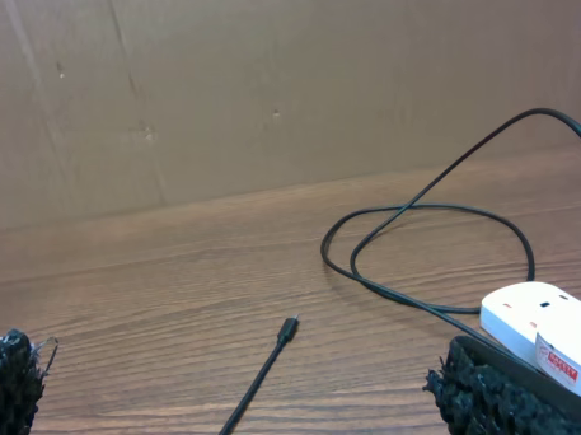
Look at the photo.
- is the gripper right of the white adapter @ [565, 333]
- no
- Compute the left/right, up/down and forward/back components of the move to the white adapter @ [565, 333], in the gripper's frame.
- right by 19.1 cm, then down by 10.2 cm, then forward by 12.1 cm
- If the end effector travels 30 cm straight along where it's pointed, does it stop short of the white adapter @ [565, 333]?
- no
